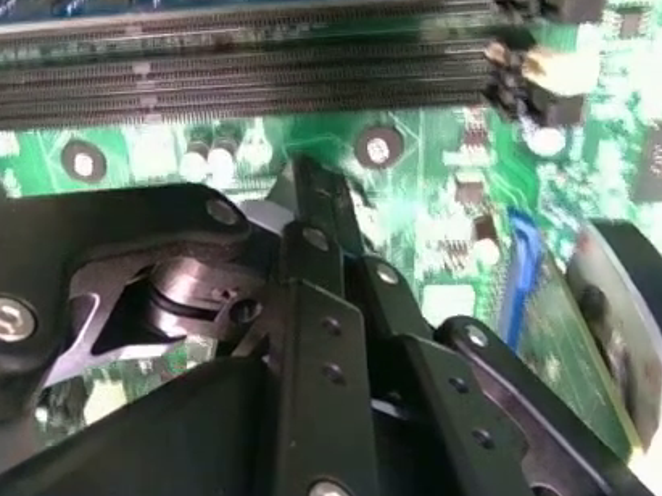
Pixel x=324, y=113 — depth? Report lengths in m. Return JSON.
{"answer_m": 0.151}

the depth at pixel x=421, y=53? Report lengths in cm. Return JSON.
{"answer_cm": 13.8}

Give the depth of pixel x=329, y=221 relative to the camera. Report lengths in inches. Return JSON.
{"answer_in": 5.3}

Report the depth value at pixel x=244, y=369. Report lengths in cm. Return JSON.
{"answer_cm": 8.5}

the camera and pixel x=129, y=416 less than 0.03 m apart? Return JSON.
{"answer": false}

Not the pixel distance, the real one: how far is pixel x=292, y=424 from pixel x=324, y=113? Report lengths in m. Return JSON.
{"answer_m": 0.095}

